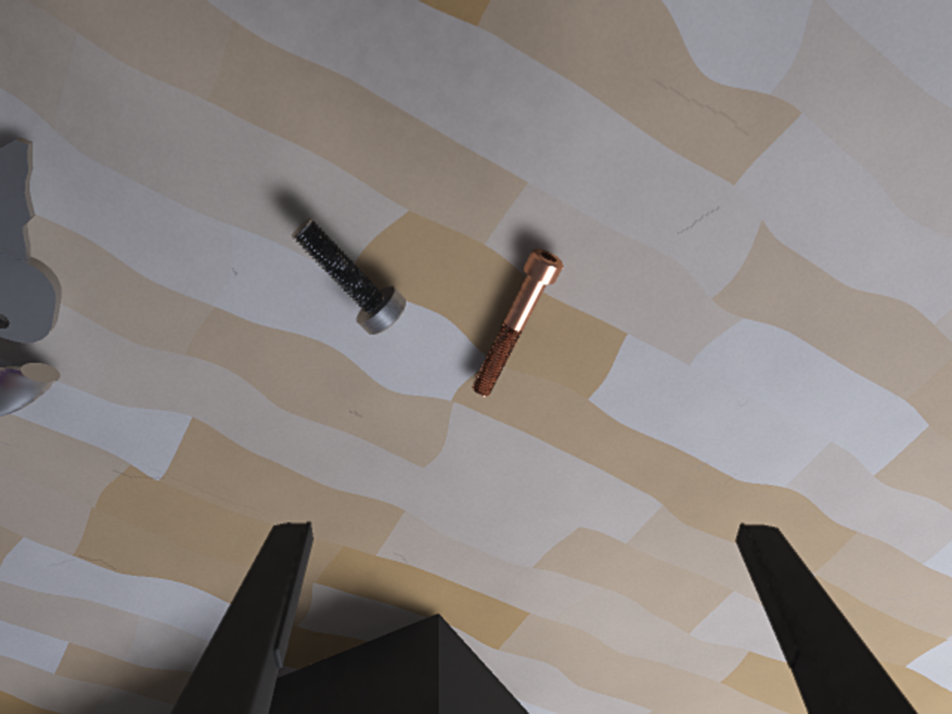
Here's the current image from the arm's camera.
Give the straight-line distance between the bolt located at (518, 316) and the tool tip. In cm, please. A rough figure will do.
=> 6 cm
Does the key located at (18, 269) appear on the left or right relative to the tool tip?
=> left
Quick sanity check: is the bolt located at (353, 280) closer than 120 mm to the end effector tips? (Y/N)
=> Y
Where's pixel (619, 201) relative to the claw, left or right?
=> right
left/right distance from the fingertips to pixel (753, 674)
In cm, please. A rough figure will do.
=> right by 9 cm
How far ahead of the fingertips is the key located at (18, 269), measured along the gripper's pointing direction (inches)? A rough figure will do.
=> 2 in
